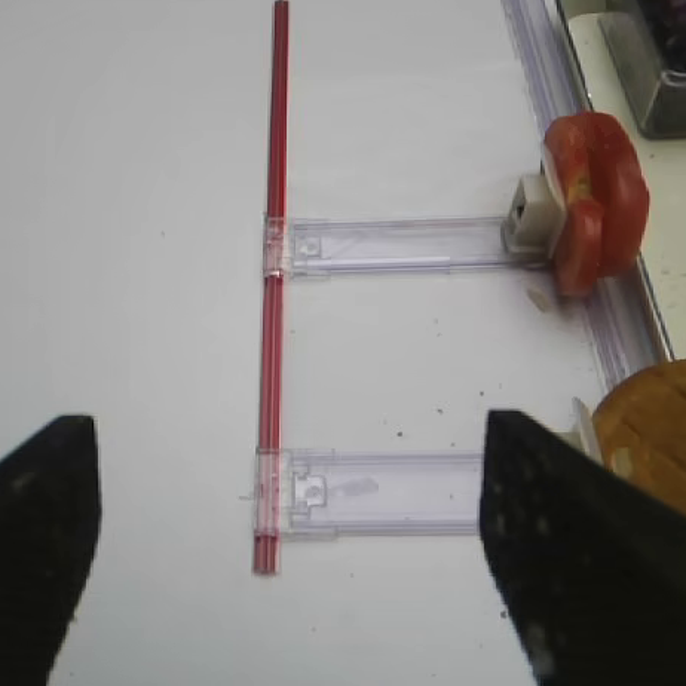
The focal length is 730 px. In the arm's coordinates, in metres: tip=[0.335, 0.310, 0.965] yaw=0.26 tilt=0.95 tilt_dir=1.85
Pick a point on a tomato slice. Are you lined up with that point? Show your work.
Tomato slice: at (578, 251)
Where the gripper would land if lowered straight down: (303, 648)
Offset right in the picture ~ 0.133 m
Offset up in the picture ~ 0.157 m
Picture right, in the arm's axes = (cos(yaw), sin(yaw)) = (cos(0.26), sin(0.26)) = (0.966, 0.257)
Picture up, in the arm's axes = (-sin(yaw), cos(yaw)) = (-0.257, 0.966)
Move = offset right * picture right + offset up * picture up = 0.133 * (0.966, 0.257) + 0.157 * (-0.257, 0.966) = (0.088, 0.186) m
New position = tip + move = (0.335, 0.310) + (0.088, 0.186) = (0.423, 0.496) m
Distance to move = sqrt(0.088**2 + 0.186**2) = 0.206 m
Lined up (within 0.02 m)? 0.206 >= 0.02, so no
